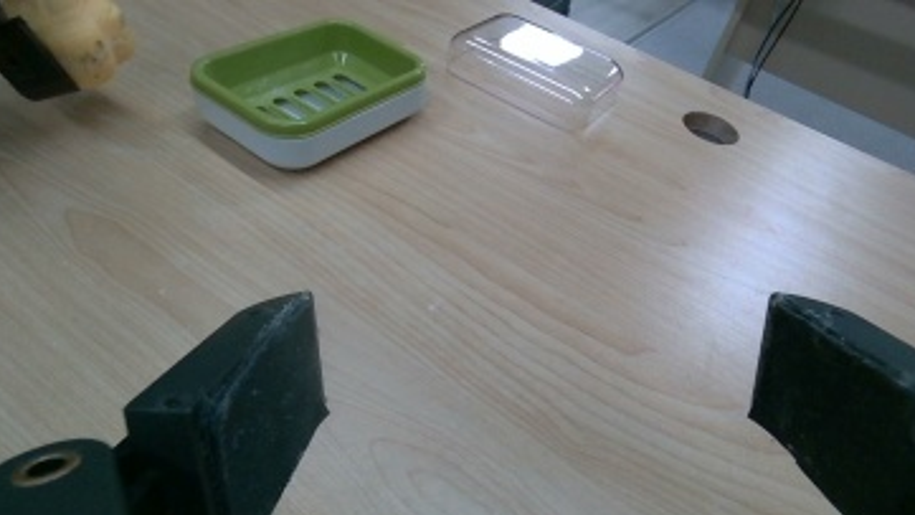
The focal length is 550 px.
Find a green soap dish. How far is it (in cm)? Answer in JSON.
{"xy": [305, 90], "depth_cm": 36.9}
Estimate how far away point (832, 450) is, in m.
0.08
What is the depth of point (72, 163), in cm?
30.0
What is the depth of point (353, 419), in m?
0.23
